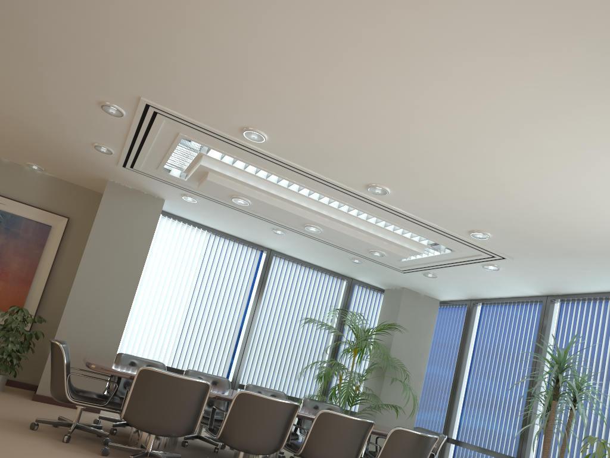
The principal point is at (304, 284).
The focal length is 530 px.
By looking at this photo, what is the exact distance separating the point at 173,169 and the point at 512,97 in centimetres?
420

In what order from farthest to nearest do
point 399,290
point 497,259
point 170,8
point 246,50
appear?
1. point 399,290
2. point 497,259
3. point 246,50
4. point 170,8

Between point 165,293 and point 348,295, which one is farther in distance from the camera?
point 348,295

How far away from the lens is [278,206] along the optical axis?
5918 mm

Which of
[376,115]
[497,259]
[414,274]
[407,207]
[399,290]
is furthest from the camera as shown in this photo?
[399,290]

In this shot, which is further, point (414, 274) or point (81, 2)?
point (414, 274)

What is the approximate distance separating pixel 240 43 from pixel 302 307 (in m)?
6.02

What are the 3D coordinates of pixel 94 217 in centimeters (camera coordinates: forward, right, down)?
(793, -318, -102)

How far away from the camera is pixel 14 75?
4.72m

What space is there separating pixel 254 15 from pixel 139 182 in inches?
169

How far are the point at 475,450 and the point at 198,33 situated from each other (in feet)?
22.0

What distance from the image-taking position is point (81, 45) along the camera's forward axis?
3918mm

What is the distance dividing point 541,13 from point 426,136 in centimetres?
144

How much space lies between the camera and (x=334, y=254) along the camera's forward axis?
8.08 meters

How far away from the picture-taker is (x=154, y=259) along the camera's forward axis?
26.5ft

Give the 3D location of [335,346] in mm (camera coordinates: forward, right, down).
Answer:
(9173, 525, 1068)

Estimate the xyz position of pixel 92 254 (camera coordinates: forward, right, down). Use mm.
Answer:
(7015, -2836, -408)

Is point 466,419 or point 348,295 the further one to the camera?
point 348,295

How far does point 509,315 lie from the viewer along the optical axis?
8.09 m

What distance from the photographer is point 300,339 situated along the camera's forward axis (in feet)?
29.8

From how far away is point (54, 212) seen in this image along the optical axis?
770 cm

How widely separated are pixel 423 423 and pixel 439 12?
755cm

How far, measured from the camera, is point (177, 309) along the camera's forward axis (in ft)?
27.0
